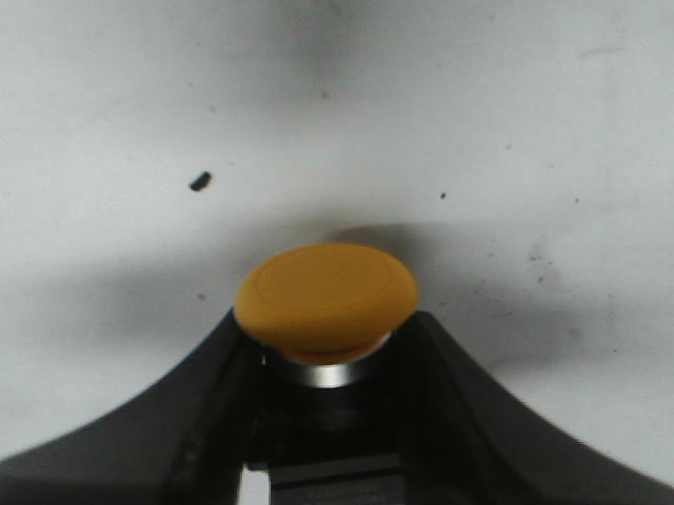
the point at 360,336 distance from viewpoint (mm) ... 100
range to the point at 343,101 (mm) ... 124
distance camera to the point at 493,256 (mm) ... 136
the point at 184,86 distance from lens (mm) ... 122
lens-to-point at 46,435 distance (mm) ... 149
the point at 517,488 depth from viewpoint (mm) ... 62
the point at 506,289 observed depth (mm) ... 139
